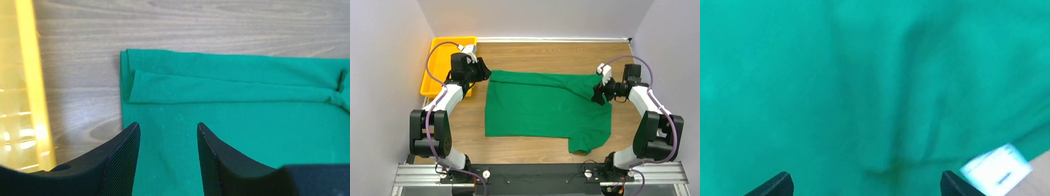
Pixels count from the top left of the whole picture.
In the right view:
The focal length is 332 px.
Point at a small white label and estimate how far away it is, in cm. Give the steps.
Location: (995, 169)
Edge pixels: (982, 154), (1012, 188)
Apparent span = √((1012 − 982)² + (188 − 154)²) = 45 px
Actual span ≈ 3.2 cm
Distance = focal length × actual span ÷ apparent span = 332 × 3.2 ÷ 45 = 23.6 cm
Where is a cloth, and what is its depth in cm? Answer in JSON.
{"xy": [858, 101], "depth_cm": 21.8}
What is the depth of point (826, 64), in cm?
21.7
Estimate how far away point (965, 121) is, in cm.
21.8
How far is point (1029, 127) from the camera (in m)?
0.215
